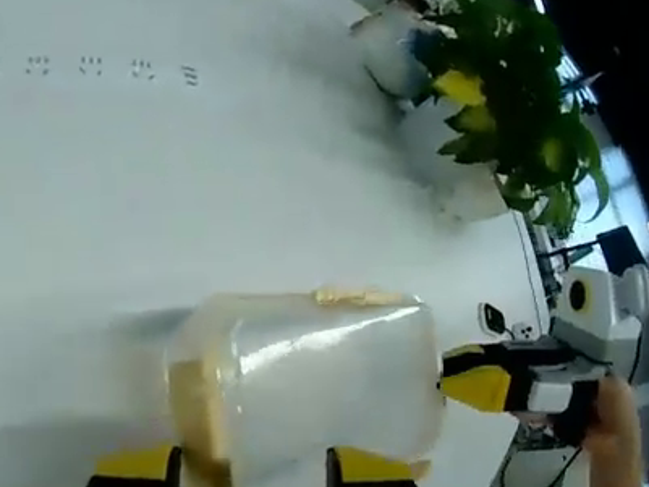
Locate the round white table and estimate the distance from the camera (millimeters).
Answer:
(33,212), 134 millimeters

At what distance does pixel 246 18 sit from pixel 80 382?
1.383ft

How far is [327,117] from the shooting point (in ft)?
1.232

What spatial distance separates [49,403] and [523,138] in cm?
51.5

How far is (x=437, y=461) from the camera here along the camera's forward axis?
32.5 centimetres

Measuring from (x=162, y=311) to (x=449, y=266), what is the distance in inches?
16.17

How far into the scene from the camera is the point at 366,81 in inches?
20.38

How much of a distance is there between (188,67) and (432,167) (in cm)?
36.7

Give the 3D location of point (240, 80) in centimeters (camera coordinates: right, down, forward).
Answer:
(-7.2, -15.8, 29.3)

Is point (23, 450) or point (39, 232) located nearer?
point (23, 450)

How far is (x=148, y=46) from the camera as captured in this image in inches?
9.05

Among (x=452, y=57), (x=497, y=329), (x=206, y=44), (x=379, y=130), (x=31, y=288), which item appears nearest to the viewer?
(x=31, y=288)

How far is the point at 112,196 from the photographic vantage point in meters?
0.172

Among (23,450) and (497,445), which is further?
(497,445)

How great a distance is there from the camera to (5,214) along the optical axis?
0.397 feet

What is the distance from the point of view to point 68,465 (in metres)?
0.104

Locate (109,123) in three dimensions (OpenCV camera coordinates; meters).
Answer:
(-0.136, -0.085, 0.184)

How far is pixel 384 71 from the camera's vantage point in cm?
55.2

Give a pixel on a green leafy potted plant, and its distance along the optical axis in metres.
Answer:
(510, 97), 0.340 metres
